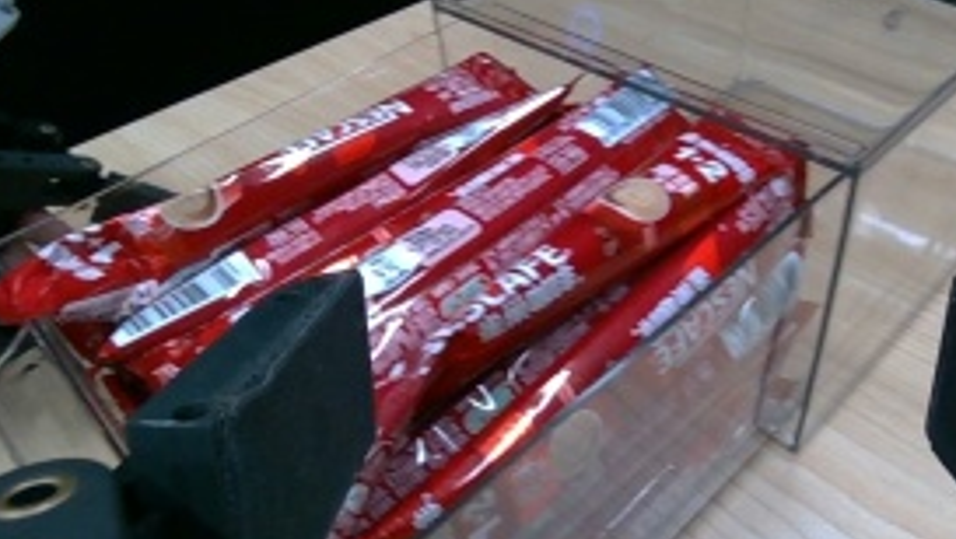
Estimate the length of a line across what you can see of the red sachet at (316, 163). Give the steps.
Physical size ≈ 14.6 cm
Endpoints: (4, 320), (508, 68)
Apparent size = √((508 - 4)² + (320 - 68)²) = 563 px
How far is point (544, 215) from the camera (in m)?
0.174
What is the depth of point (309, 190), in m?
0.194
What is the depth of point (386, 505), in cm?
13.6
